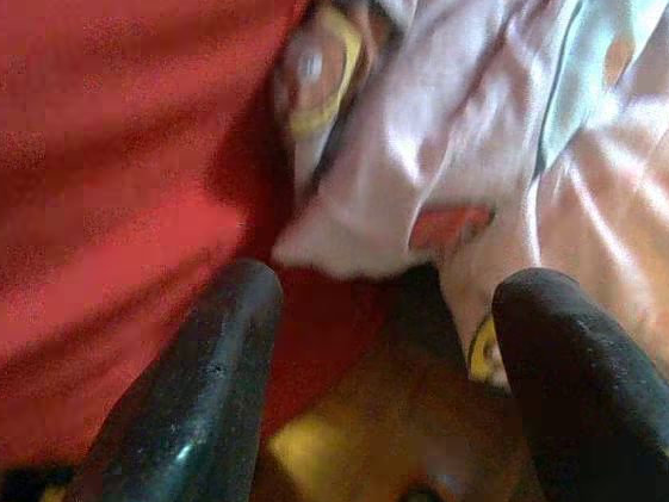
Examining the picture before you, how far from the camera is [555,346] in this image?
2.99 inches

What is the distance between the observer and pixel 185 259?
23.9 centimetres

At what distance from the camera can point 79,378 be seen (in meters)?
0.237

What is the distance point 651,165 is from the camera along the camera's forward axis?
11.35 inches

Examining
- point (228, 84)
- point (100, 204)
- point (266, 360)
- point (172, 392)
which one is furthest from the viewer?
point (228, 84)

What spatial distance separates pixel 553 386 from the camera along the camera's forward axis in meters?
0.076

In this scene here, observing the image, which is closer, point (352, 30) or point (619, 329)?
point (619, 329)

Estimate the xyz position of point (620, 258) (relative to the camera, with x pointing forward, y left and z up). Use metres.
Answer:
(0.285, -0.176, -0.004)

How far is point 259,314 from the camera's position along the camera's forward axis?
0.274 feet

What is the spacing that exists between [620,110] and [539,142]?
0.245ft

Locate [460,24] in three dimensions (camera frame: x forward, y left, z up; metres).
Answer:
(0.270, -0.071, 0.128)

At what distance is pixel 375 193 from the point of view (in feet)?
0.886

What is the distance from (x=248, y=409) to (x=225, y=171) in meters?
0.189

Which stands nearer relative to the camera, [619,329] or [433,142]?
[619,329]

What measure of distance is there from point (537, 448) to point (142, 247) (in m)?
0.180

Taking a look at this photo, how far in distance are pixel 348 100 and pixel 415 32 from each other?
0.057 m

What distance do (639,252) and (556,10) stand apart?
0.151 m

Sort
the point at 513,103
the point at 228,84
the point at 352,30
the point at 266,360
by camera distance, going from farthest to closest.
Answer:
the point at 513,103 → the point at 352,30 → the point at 228,84 → the point at 266,360

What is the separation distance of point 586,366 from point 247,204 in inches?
9.09

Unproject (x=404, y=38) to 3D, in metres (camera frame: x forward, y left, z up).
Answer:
(0.266, -0.039, 0.118)

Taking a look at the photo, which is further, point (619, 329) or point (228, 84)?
point (228, 84)

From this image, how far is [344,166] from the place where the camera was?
10.70 inches

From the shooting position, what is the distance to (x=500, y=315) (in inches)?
4.02
